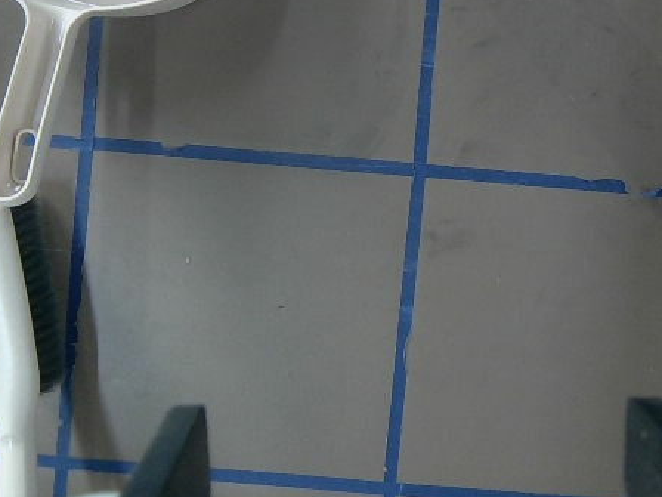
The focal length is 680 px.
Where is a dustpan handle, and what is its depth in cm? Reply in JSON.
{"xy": [12, 172], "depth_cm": 44.6}
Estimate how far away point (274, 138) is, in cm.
50.2
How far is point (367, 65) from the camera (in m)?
0.502
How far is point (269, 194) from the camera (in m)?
0.503
